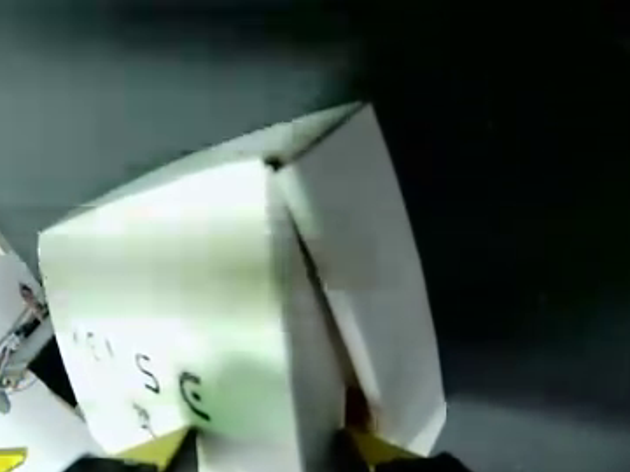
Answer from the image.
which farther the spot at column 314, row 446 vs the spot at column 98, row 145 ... the spot at column 98, row 145
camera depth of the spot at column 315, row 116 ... 9.3 cm
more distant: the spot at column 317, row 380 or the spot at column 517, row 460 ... the spot at column 517, row 460
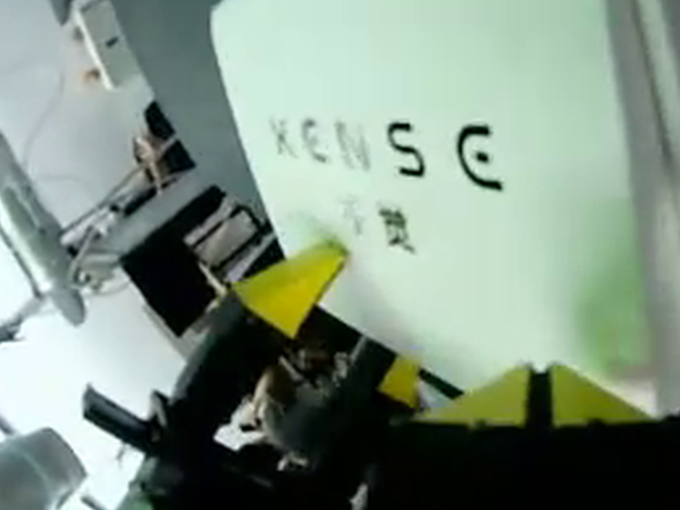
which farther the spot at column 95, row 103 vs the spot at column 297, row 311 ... the spot at column 95, row 103
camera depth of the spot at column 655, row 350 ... 10.4 cm
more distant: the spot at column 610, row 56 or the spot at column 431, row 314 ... the spot at column 431, row 314
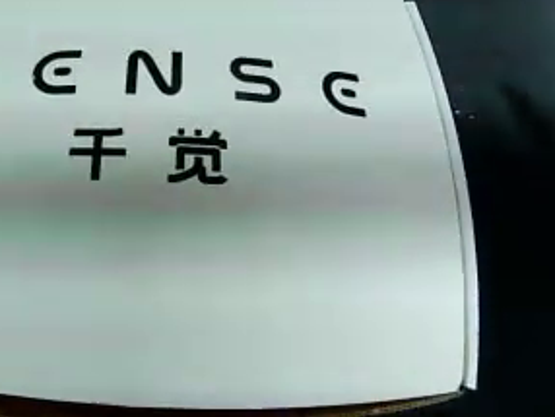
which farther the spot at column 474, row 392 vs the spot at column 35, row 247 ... the spot at column 474, row 392
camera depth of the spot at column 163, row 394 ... 7.4 cm
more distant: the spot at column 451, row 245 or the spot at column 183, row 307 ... the spot at column 451, row 245
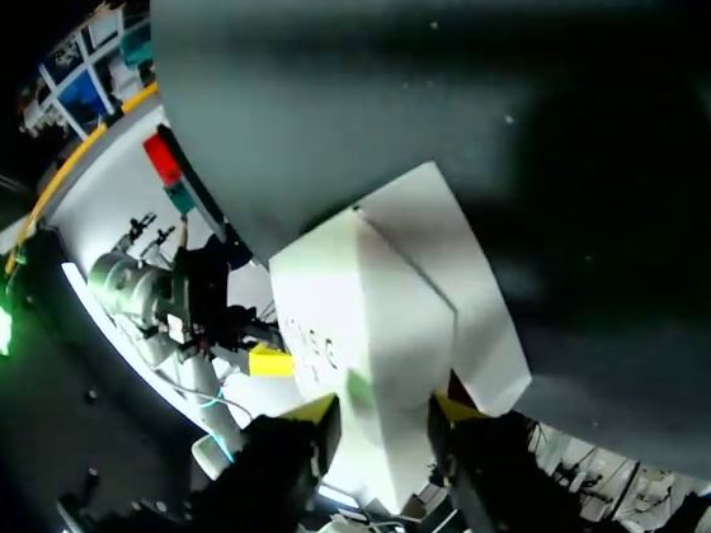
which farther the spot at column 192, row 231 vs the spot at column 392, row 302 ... the spot at column 192, row 231
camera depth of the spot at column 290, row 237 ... 32.4 cm
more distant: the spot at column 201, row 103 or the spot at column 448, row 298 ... the spot at column 201, row 103
